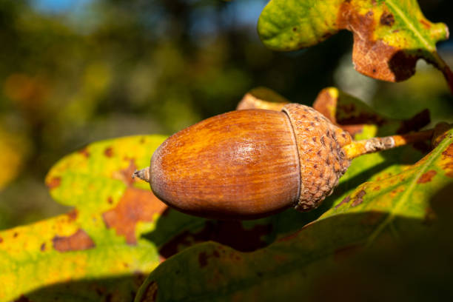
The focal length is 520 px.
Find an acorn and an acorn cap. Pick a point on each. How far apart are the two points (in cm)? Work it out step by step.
Acorn: at (257, 161), depth: about 7.0 cm
Acorn cap: at (317, 154), depth: about 7.4 cm
Difference in the image plane: about 0.9 cm
Depth difference = 7.4 - 7.0 = 0.4 cm
Straight-line distance = sqrt(difference in the image plane^2 + depth difference^2) = sqrt(0.9^2 + 0.4^2) = 1.0 cm
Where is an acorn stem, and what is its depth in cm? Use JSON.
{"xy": [385, 143], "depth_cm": 7.5}
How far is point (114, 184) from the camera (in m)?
0.10
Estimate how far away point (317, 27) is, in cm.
7.9
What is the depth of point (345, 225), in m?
0.06
